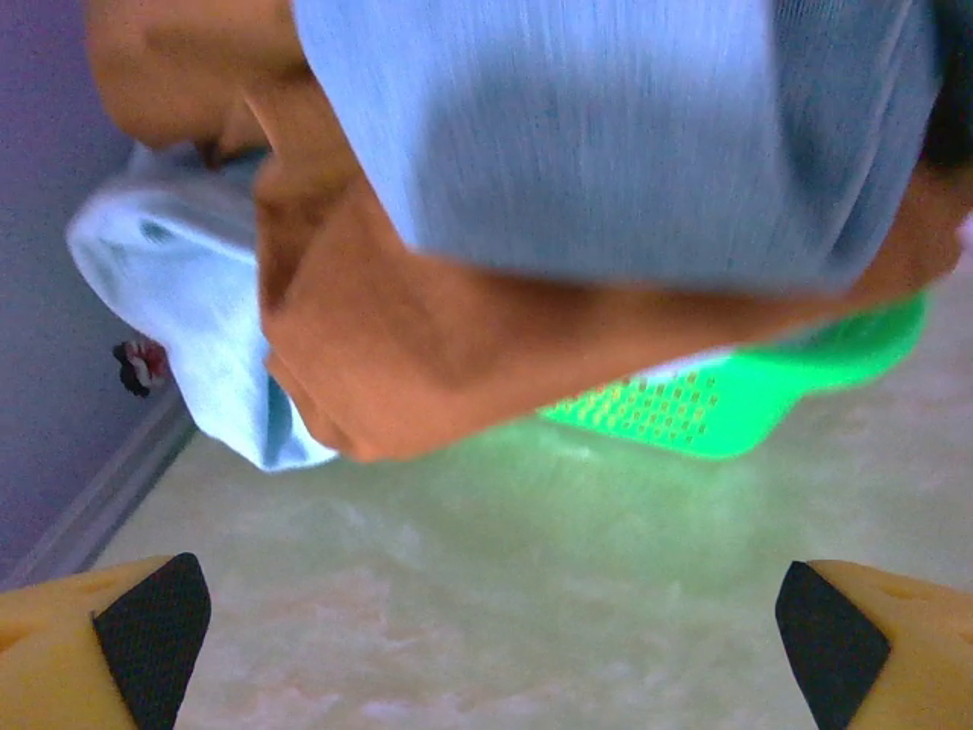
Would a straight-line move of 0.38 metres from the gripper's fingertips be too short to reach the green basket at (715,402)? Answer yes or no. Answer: no
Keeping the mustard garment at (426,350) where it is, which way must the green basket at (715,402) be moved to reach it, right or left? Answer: left
